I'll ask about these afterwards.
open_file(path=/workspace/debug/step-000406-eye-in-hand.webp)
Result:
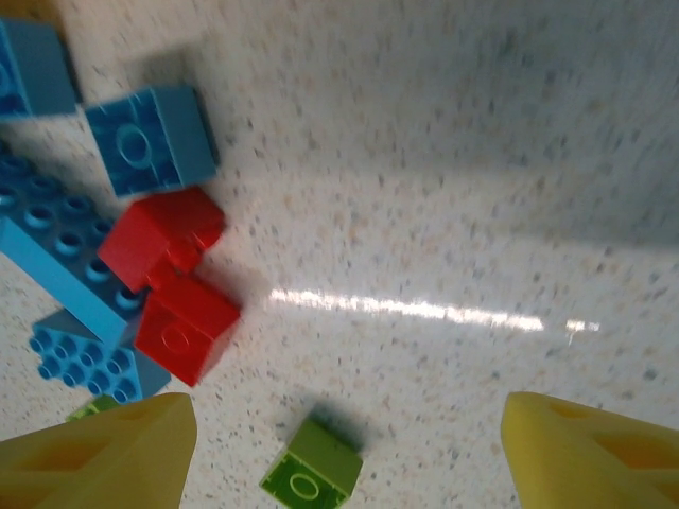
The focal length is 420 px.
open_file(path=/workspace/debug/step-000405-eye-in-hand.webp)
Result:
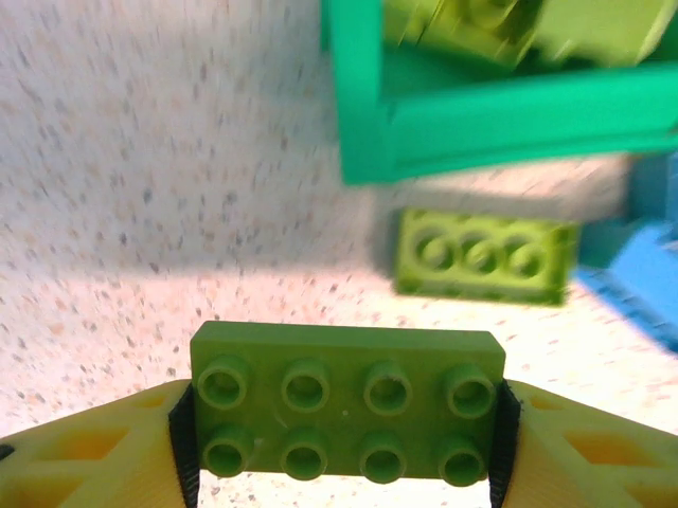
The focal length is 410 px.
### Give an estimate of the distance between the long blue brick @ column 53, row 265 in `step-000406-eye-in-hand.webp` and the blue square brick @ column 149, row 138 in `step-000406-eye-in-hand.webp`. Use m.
0.069 meters

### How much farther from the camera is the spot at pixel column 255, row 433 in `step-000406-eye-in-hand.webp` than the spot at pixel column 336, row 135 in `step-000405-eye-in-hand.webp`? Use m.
0.051 meters

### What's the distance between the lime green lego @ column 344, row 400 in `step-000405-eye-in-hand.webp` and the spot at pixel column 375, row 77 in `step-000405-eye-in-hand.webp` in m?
0.073 meters

